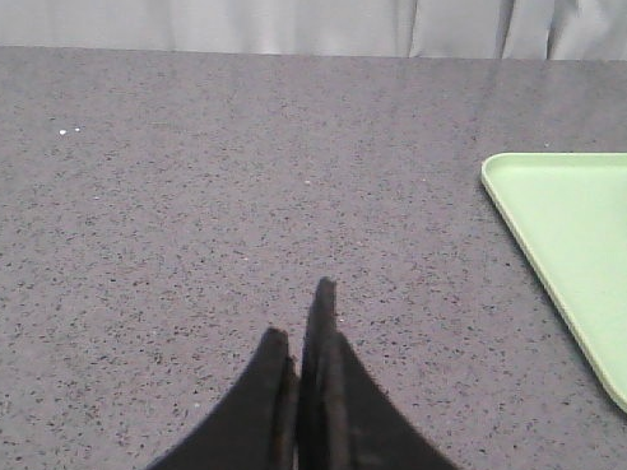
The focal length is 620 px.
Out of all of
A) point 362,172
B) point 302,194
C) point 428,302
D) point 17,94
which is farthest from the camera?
point 17,94

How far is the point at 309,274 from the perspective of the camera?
39.9cm

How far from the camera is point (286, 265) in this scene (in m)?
0.41

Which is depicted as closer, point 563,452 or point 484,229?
point 563,452

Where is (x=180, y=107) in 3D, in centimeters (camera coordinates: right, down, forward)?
(-12.3, -11.7, 57.6)

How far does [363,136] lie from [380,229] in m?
0.14

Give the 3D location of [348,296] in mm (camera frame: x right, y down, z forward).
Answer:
(22, 38, 383)

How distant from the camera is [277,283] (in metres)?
0.39

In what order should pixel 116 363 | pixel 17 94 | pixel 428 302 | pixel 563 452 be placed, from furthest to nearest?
pixel 17 94
pixel 428 302
pixel 116 363
pixel 563 452

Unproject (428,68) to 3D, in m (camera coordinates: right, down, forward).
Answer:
(0.128, -0.185, 0.695)

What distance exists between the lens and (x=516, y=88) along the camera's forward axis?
0.67 metres

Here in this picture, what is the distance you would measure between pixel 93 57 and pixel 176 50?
3.40 inches

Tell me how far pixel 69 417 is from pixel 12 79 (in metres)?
0.41

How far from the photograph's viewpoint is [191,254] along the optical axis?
40.8cm

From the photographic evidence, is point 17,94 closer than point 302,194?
No

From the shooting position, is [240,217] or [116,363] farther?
[240,217]

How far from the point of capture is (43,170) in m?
0.48

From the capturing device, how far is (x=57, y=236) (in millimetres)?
414

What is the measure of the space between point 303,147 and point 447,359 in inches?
9.80

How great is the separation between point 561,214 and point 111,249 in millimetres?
325

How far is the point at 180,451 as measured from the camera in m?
0.08

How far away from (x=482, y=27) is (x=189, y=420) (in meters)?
0.57

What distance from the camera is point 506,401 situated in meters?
0.33
